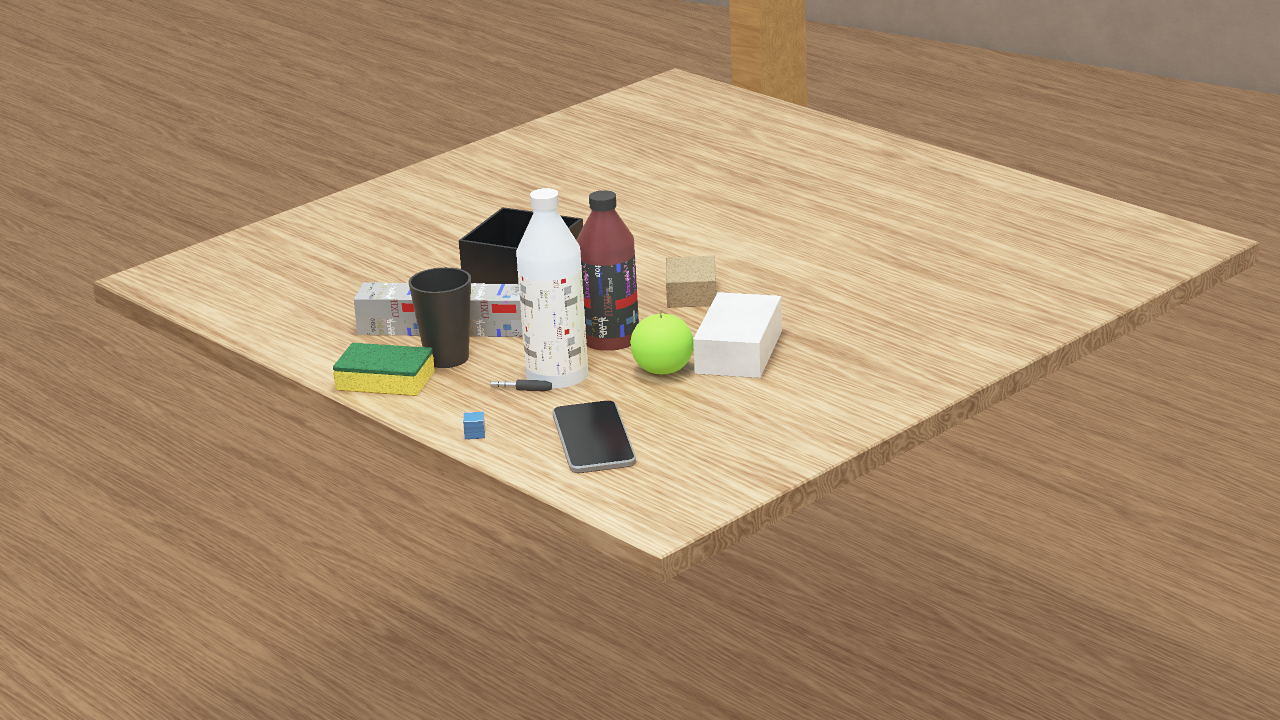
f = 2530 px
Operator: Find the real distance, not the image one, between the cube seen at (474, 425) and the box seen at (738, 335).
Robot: 1 foot.
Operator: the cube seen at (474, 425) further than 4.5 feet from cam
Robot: Yes.
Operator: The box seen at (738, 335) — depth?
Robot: 9 feet.
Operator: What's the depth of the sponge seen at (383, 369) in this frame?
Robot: 9 feet.
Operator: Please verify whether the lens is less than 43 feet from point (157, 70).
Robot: Yes.
